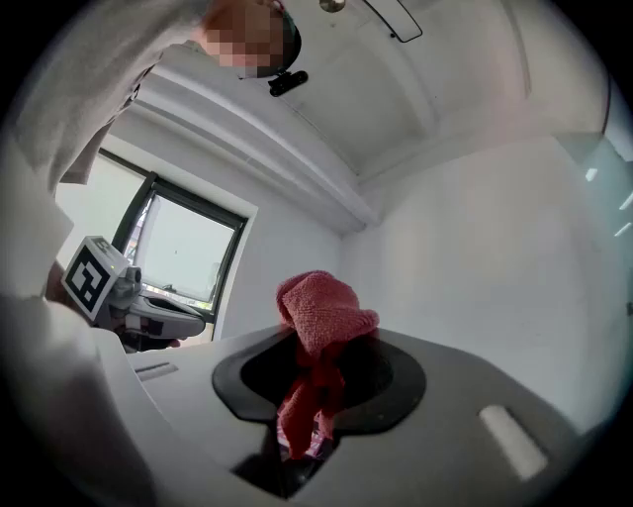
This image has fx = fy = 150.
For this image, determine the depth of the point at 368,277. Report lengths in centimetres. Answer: 128.2
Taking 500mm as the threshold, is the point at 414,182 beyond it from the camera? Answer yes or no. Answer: Yes
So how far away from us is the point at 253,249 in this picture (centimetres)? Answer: 106.1
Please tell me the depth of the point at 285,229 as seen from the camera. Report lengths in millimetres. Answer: 1260
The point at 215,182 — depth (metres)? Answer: 0.926
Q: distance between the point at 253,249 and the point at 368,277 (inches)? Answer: 38.8
